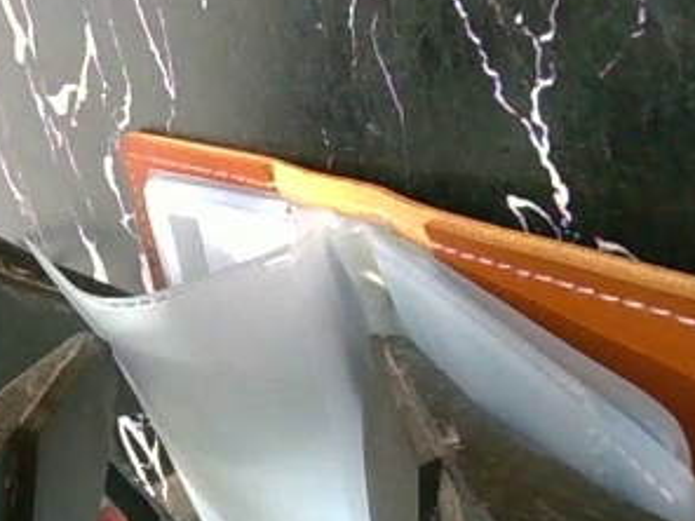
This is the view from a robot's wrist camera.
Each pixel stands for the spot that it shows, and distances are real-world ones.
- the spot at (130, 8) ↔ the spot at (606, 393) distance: 11.3 cm
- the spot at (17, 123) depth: 26.5 cm
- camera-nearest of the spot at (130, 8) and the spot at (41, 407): The spot at (41, 407)
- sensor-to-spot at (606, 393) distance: 11.6 cm
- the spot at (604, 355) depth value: 11.7 cm
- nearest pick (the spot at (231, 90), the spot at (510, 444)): The spot at (510, 444)
